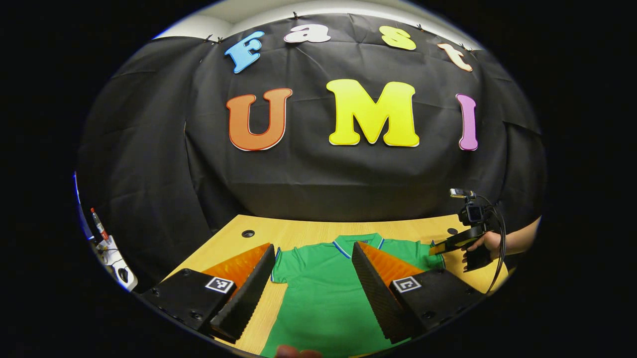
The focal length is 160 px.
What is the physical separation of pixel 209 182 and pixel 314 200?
0.521 meters

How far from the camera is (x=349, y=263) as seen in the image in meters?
0.386

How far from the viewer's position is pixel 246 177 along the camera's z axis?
2.082 feet

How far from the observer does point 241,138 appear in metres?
0.599

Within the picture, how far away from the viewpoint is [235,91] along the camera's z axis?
55.1cm

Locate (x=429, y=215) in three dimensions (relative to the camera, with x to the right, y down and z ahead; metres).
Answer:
(0.514, 0.177, 0.581)

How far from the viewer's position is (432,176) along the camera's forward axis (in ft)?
1.687

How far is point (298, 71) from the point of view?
50.2 centimetres

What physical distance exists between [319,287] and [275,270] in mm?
130

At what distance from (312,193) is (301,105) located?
1.269 ft

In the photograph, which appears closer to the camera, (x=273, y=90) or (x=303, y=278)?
(x=303, y=278)

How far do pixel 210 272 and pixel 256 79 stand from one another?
769mm

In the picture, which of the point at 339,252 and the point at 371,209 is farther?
the point at 371,209

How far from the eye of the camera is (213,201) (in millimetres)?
681

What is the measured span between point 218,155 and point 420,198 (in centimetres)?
90.1

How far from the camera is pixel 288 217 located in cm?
66.7

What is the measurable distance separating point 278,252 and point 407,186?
20.81 inches

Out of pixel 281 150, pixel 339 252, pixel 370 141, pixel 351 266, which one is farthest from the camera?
pixel 281 150

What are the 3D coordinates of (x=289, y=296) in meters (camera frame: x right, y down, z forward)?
(-0.063, 0.301, 0.268)

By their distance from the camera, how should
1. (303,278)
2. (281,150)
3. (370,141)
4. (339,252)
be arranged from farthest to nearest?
(281,150) > (370,141) > (339,252) > (303,278)

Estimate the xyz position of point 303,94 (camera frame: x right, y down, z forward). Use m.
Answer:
(-0.051, -0.378, 0.524)

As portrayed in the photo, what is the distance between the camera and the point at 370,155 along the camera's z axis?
20.90 inches

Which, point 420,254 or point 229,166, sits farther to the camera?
point 229,166
